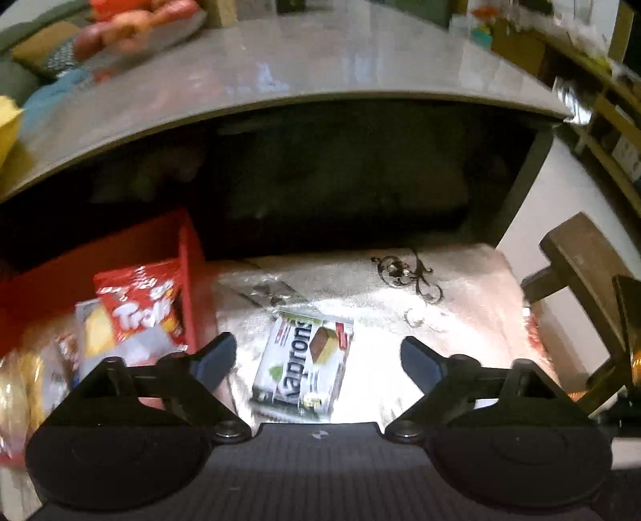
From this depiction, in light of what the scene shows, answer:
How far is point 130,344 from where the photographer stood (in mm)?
167

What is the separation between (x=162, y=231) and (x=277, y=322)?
0.127 meters

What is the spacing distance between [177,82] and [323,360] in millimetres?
251

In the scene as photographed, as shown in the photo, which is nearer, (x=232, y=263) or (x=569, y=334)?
(x=232, y=263)

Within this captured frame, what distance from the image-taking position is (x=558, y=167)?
75.2 cm

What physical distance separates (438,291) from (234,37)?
384mm

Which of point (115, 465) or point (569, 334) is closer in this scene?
point (115, 465)

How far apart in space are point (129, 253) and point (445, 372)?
10.33 inches

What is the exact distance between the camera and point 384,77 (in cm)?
16.1

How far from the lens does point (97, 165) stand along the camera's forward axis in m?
0.158

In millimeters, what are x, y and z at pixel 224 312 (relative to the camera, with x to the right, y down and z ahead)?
(-83, 37, 252)

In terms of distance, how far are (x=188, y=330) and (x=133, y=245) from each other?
0.409 feet

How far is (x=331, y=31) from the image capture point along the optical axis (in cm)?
25.8

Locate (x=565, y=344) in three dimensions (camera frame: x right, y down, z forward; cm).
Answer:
(50.9, 15.2, 44.5)

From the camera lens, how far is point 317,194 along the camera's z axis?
0.224 metres

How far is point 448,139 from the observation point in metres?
0.186

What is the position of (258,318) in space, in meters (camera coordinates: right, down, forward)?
(-0.051, 0.040, 0.248)

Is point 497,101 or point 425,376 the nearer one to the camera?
point 425,376

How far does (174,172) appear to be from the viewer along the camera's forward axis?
0.186 m

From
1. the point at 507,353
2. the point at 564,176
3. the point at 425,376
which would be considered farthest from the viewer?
the point at 564,176

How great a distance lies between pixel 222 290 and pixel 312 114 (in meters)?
0.175

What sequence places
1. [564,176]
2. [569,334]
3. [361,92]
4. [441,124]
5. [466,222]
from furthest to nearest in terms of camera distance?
[564,176], [569,334], [466,222], [441,124], [361,92]

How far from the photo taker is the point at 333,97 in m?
0.148
